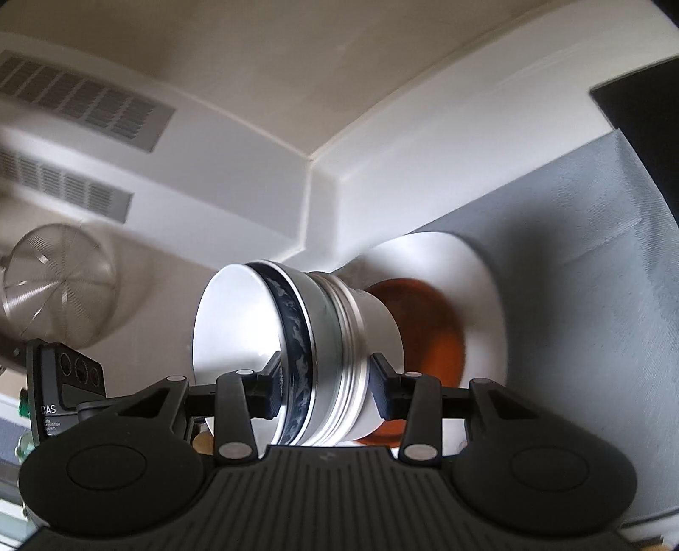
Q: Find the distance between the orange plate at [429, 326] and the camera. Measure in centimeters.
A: 25.3 centimeters.
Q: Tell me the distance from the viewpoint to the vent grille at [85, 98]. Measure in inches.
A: 9.6 inches.
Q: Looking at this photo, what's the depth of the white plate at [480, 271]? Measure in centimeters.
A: 24.1 centimeters.
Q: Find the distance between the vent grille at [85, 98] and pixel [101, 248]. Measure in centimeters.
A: 20.0 centimeters.
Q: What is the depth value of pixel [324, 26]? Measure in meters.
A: 0.242 meters.
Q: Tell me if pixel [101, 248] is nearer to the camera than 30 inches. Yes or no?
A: Yes.
